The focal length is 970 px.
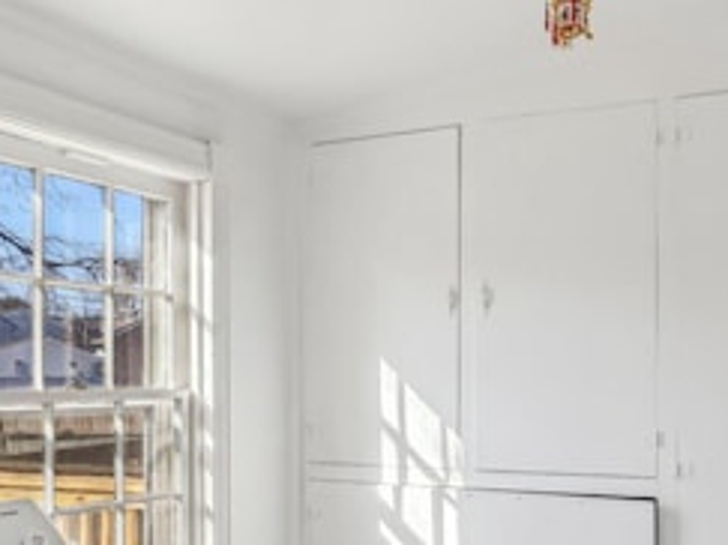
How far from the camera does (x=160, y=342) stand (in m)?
2.87

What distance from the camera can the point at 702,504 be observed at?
2543 mm

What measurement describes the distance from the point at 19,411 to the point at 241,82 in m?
1.17

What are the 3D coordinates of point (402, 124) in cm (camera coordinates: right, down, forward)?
(14, -46, 315)

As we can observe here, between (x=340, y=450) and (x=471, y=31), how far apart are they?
135cm

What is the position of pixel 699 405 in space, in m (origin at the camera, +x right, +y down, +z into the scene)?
(0.93, 0.37, 2.57)

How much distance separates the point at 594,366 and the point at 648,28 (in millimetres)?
974

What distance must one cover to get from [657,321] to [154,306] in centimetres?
143

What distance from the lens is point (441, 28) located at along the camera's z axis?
2734mm

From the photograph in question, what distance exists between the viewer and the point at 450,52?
2.89m

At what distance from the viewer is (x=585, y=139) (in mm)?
2833

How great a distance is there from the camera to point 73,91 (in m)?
2.54

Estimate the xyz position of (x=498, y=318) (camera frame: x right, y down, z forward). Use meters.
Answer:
(0.41, 0.14, 2.89)

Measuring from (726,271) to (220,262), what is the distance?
4.79 feet

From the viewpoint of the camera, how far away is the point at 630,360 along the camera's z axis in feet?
8.80

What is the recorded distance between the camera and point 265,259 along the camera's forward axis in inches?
126

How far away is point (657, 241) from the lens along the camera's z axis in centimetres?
269

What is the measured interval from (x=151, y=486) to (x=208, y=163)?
37.3 inches
